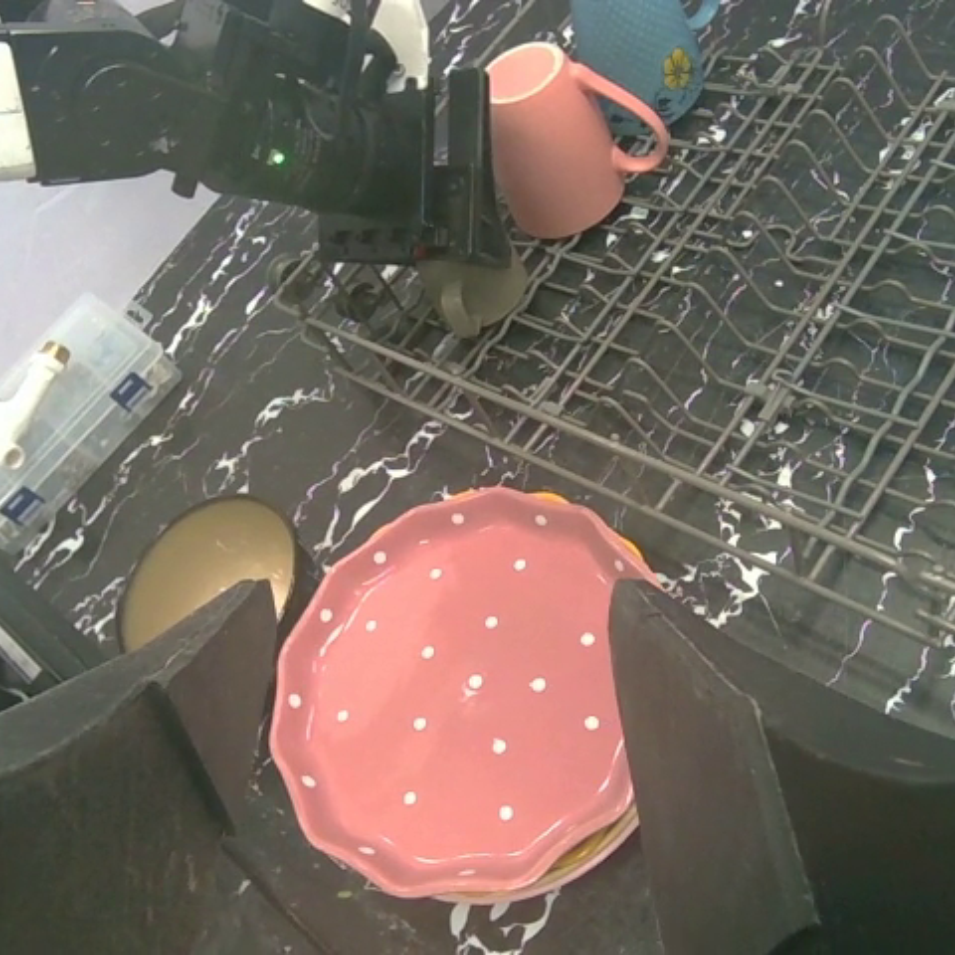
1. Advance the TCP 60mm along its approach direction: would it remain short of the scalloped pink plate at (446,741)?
Yes.
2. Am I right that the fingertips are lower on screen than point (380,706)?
No.
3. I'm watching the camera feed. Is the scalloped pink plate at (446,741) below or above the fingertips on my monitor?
Below.
